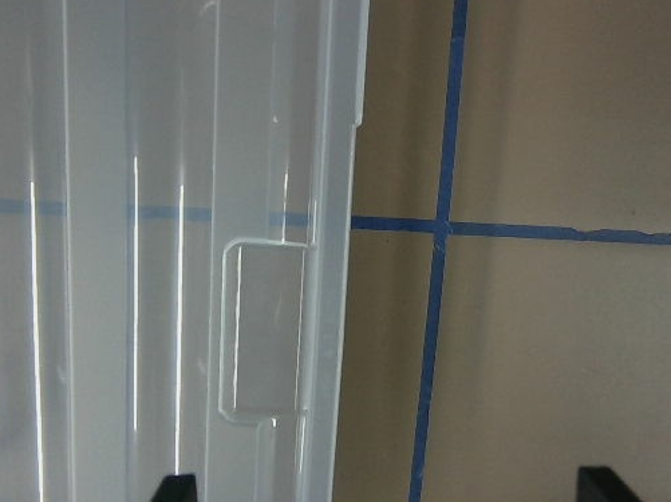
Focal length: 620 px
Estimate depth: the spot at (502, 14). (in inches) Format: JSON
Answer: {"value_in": 17.4}
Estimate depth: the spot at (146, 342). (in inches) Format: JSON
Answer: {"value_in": 18.3}
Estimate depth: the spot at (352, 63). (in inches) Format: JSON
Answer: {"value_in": 10.3}
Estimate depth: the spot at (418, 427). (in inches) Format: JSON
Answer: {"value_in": 19.6}
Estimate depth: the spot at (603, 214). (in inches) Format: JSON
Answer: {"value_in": 18.8}
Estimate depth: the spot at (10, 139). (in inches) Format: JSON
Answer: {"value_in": 16.9}
